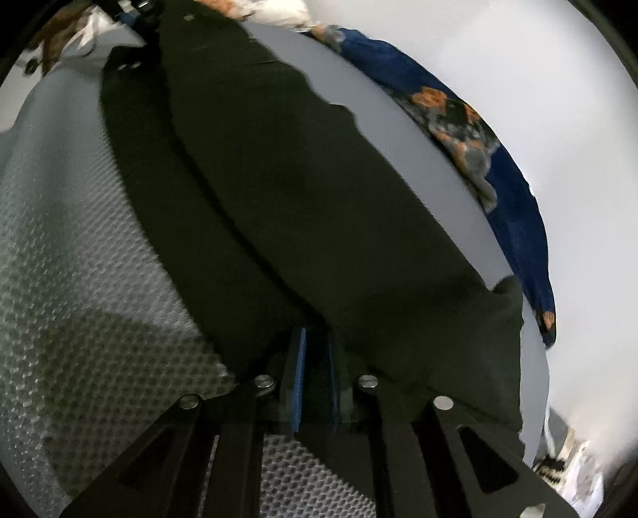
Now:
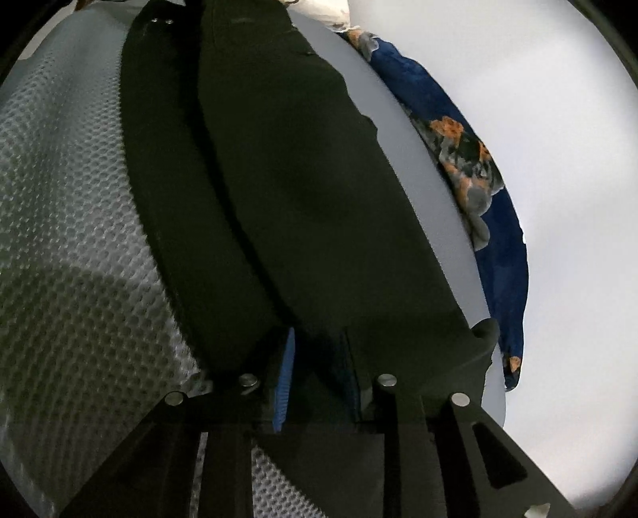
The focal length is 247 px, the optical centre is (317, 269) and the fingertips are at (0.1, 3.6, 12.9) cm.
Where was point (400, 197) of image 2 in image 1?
[391, 175]
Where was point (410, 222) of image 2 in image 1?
[406, 197]
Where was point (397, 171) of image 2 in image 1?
[383, 151]
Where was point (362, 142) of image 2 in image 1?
[339, 131]
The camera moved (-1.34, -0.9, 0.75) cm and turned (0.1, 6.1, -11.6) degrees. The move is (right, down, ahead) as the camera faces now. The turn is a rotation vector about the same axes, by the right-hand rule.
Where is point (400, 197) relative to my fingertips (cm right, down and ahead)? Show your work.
In image 1: (391, 175)
Lens distortion: small
Without the rotation = (391, 175) rotated by (-0.1, -6.1, 11.6) degrees = (380, 192)
Parallax in x = 380 - 400 = -20 px
Pixels from centre = 380 - 317 = 63 px
Depth = (focal length * move right - pixels from centre * move ahead) / parallax = (247 * (-1.34) - 63 * 0.75) / (-20) = (-330.98 - 47.25) / (-20) = -378.23 / (-20) = 18.9 cm
Right of the camera: about 6.8 cm
Down from the camera: about -5.9 cm
Offset = (right, down, depth) - fingertips = (6.8, -5.9, 18.9) - (0.1, 3.6, 12.9) = (6.7, -9.5, 6.0) cm
Between the fingers? no
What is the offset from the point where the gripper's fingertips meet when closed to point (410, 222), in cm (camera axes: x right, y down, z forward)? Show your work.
In image 1: (406, 197)
Lens distortion: small
Without the rotation = (406, 197) rotated by (-0.1, -6.1, 11.6) degrees = (389, 216)
Parallax in x = 389 - 410 = -21 px
Pixels from centre = 389 - 317 = 72 px
Depth = (focal length * move right - pixels from centre * move ahead) / parallax = (247 * (-1.34) - 72 * 0.75) / (-21) = (-330.98 - 54) / (-21) = -384.98 / (-21) = 18.3 cm
Right of the camera: about 7.4 cm
Down from the camera: about -3.8 cm
Offset = (right, down, depth) - fingertips = (7.4, -3.8, 18.3) - (0.1, 3.6, 12.9) = (7.3, -7.4, 5.4) cm
Between the fingers? no
